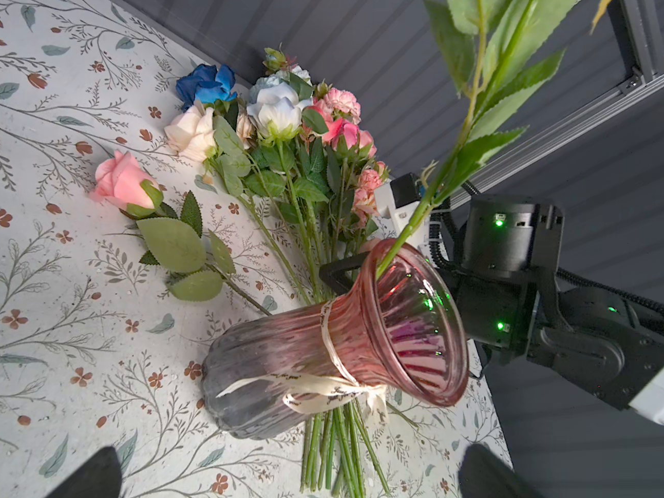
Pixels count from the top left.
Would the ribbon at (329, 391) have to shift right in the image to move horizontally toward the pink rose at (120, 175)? No
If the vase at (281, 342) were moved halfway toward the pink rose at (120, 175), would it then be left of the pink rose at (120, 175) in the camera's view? No
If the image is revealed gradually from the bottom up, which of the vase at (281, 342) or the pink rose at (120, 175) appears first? The vase
